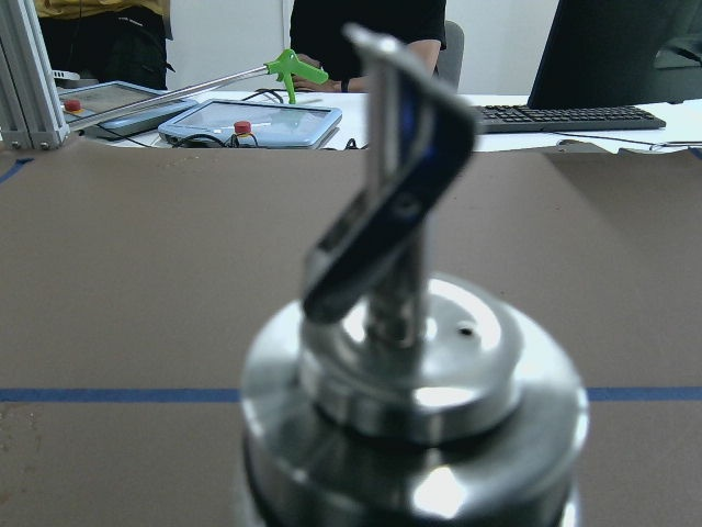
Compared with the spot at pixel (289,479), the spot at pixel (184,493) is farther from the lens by 12.1 cm.
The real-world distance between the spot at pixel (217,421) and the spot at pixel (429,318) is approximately 18.2 cm.
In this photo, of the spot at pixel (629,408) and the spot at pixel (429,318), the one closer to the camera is the spot at pixel (429,318).
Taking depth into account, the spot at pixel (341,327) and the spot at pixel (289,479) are 3.7 cm apart.
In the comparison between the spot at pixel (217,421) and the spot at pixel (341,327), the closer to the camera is the spot at pixel (341,327).
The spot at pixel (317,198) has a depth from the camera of 51.2 cm.
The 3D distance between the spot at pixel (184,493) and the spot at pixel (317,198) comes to 32.7 cm.
